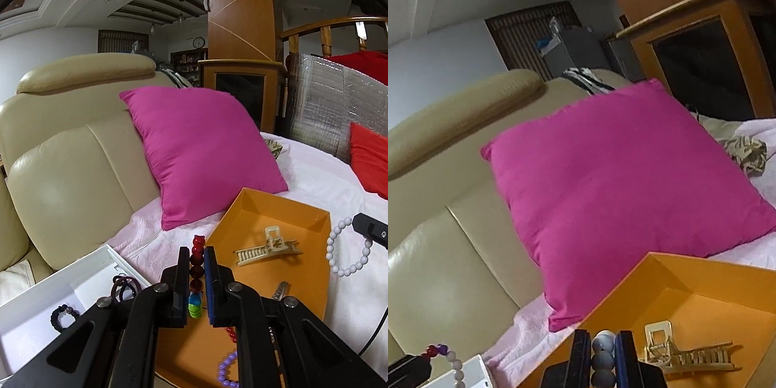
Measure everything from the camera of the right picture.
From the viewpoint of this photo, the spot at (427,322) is 45.0 centimetres away.
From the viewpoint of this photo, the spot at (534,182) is 44.8 centimetres away.
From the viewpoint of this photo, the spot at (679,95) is 92.6 centimetres away.
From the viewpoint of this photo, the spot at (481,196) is 55.6 centimetres away.
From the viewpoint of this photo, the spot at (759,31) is 67.0 centimetres away.
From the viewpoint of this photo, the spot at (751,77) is 69.9 centimetres away.
